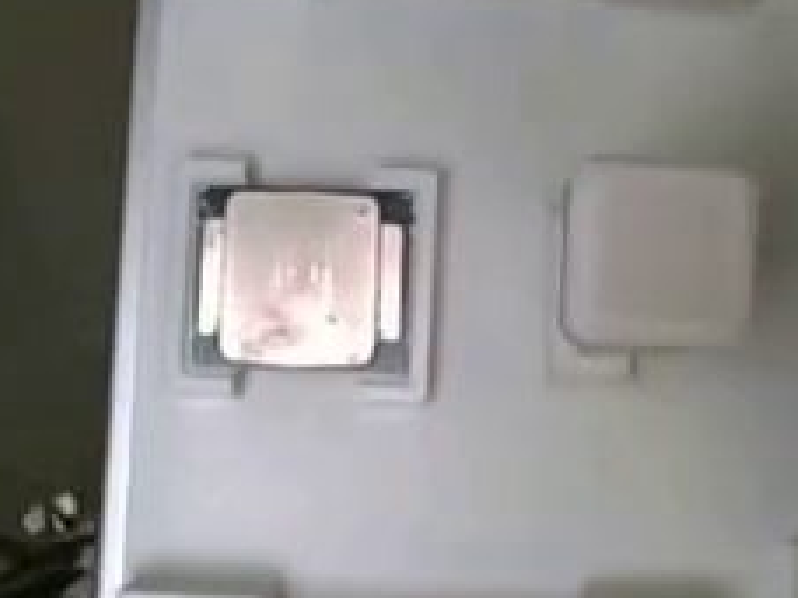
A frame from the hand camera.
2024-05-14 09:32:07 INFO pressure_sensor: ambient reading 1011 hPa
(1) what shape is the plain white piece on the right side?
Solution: it's roughly square with rounded corners.
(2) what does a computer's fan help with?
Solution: it moves air to keep the parts inside from getting too hot.
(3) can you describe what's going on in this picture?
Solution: it's a blurry view of a pale, flat surface with a shiny metal-topped computer chip sitting between raised white brackets on the left. a plain white block with rounded corners is on the right, and there's a dark area along the left edge.
(4) Estimate how far from the lens the white square block at pixel (656, 257) is.
Solution: 206 mm
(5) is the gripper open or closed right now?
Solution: i can't tell, since no gripper fingers are clearly visible in the photo.
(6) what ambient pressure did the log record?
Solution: the log recorded 1011 hPa.
